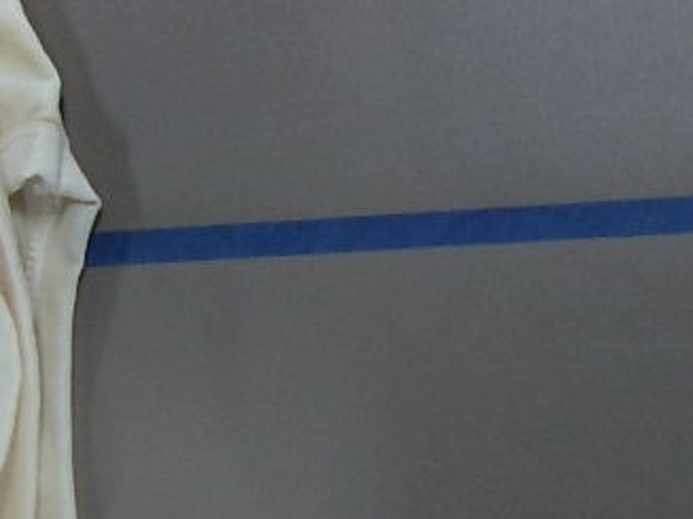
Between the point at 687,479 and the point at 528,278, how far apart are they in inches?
2.52

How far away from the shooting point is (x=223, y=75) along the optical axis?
284mm

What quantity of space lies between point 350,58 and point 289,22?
0.022 m

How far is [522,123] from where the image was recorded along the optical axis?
264 mm

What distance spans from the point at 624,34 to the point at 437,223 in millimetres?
73

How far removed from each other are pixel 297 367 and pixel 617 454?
0.285 feet

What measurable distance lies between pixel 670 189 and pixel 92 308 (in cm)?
16.3

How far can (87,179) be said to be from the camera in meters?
0.290

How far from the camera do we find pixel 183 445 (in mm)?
273

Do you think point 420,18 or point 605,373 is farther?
point 420,18

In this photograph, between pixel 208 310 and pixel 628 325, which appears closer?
pixel 628 325

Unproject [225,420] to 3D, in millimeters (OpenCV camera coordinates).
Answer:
(-32, 43, 271)

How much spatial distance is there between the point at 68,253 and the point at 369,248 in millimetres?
86

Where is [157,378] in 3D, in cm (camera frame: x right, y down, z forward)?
(-5.1, 3.2, 27.7)

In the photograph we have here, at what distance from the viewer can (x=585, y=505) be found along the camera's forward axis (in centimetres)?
24.8

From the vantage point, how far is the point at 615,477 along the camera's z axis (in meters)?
0.248

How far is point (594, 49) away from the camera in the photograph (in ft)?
0.860

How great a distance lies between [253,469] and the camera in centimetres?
26.8

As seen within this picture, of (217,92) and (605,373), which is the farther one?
(217,92)

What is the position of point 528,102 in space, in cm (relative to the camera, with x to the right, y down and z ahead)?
(5.0, -4.3, 26.4)

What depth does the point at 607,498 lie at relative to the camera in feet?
0.812
